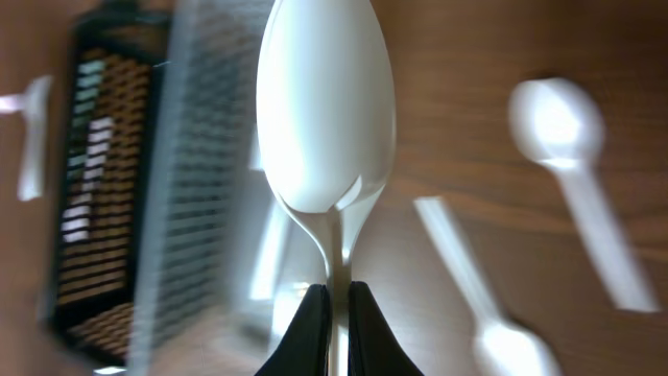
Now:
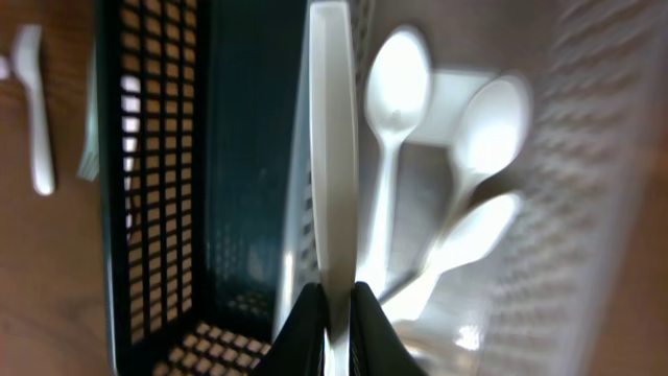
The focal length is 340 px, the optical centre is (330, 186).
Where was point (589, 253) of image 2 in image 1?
[381, 257]
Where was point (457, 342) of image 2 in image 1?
hidden
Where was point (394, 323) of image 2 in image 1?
[257, 309]
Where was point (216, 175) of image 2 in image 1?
[146, 191]
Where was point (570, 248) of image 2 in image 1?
[369, 253]
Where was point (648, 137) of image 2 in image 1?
[410, 177]
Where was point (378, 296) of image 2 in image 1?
[247, 287]
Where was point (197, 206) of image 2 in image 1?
[130, 212]
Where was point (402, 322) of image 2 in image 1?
[263, 308]
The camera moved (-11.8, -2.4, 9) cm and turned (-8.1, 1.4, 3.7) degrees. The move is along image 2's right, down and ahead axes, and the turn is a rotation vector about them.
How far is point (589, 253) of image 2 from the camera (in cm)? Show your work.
In image 1: (381, 257)
Lens distortion: small
Without the rotation = (381, 257) rotated by (8.1, -1.4, -3.7) degrees = (375, 205)
Disparity in x = 375 − 589 = -214 px
Pixels from centre = 375 − 330 = 45 px
Depth = (focal length × move right − pixels from centre × move ahead) ÷ disparity = (340 × (-11.8) − 45 × 9) ÷ (-214) = (-4012 − 405) ÷ (-214) = -4417 ÷ (-214) = 20.6 cm
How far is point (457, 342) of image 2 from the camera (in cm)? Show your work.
In image 1: hidden, so can't triangulate
Estimated depth ≈ 23.2 cm
